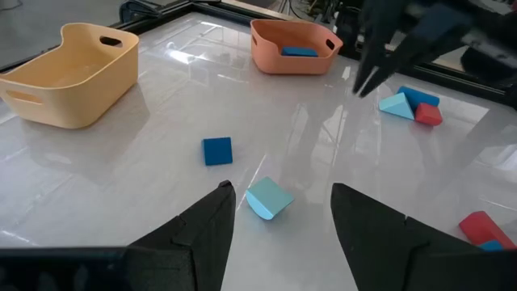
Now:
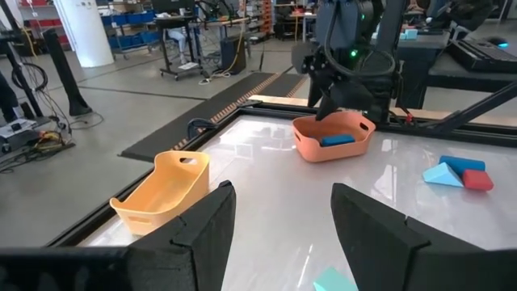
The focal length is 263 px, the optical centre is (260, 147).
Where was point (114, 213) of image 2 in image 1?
out of view
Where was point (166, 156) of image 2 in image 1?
[79, 28]
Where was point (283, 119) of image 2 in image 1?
[242, 25]
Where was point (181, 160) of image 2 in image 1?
[102, 40]
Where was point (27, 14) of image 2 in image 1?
out of view
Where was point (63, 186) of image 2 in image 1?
out of view
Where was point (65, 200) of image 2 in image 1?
out of view
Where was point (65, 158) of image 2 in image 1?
out of view
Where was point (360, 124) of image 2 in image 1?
[327, 40]
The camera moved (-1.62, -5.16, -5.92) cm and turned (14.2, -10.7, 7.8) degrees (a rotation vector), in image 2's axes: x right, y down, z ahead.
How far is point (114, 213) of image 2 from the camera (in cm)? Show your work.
Same point in image 1: out of view, so can't triangulate
Depth by eye ≈ 43.1 cm
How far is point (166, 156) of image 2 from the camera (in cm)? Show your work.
Same point in image 1: (79, 28)
Lens distortion: small
Corrected for the turn = (79, 28) rotated by (-14.2, 10.7, -7.8) degrees = (144, 126)
Disparity in y = 126 - 156 = -30 px
Pixels from centre = 126 - 147 = -21 px
Depth = (focal length * move down - pixels from centre * move ahead) / disparity = (263 * (-5.16) - (-21) * (-5.92)) / (-30) = (-1357.08 - 124.32) / (-30) = -1481.4 / (-30) = 49.4 cm
